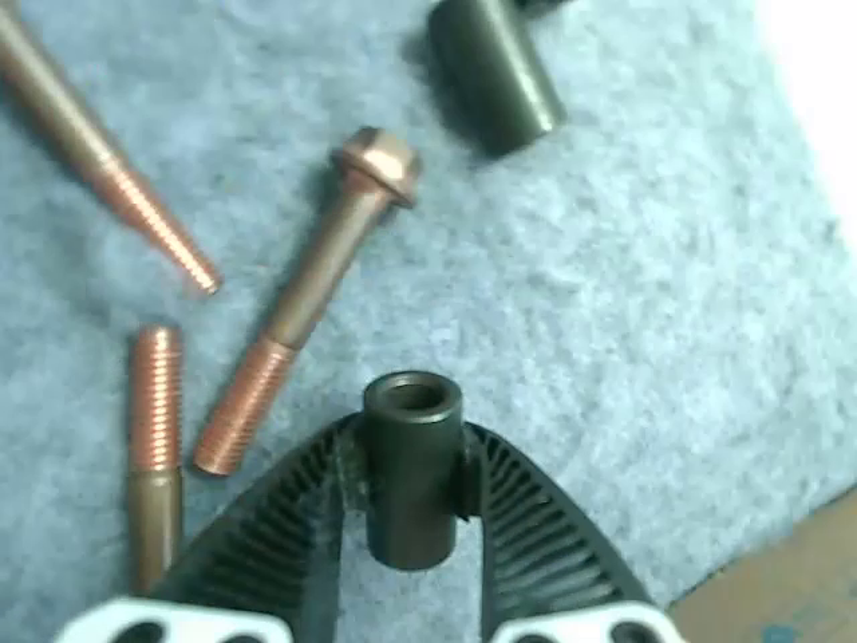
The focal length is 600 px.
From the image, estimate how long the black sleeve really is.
My estimate is 3.8 cm.
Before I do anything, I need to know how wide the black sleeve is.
Maybe 1.8 cm.
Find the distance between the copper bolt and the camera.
That's 12.0 cm.
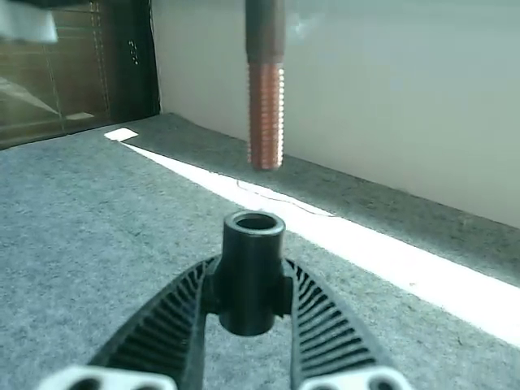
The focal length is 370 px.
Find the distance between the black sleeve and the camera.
That's 10.8 cm.
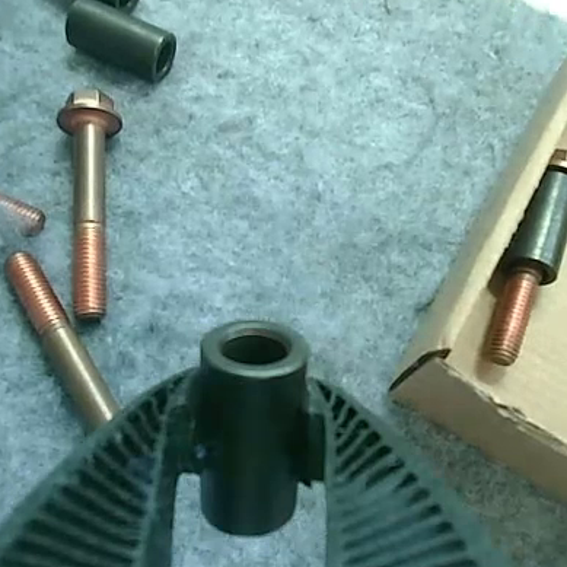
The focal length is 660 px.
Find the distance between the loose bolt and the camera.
That's 20.4 cm.
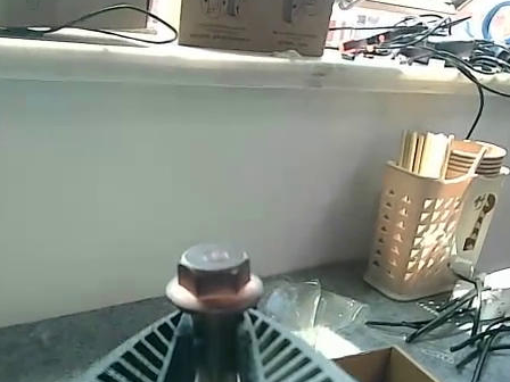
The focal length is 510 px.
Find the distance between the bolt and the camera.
That's 10.6 cm.
